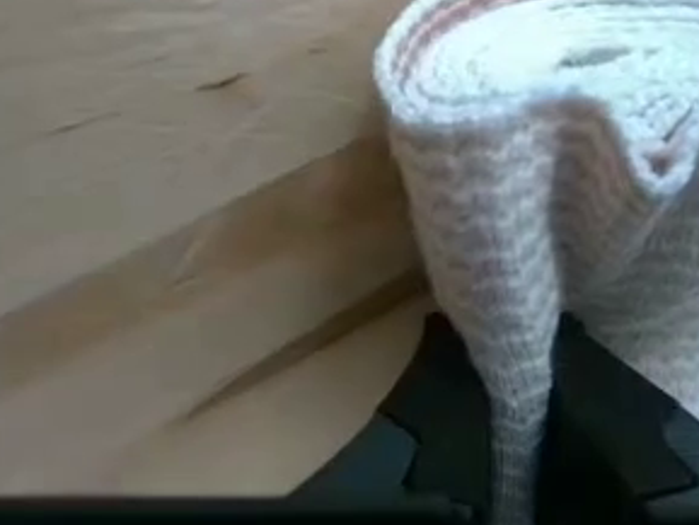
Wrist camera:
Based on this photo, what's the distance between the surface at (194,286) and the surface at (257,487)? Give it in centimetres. Best guess: 3.3 centimetres.
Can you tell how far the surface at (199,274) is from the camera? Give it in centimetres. Looks like 9.6 centimetres.
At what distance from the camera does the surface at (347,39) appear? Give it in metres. Its depth is about 0.092 metres.
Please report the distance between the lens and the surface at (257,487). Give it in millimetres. Around 113 millimetres.
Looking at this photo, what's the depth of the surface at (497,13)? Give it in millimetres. It's roughly 99 millimetres from the lens.
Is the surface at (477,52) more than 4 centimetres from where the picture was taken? yes
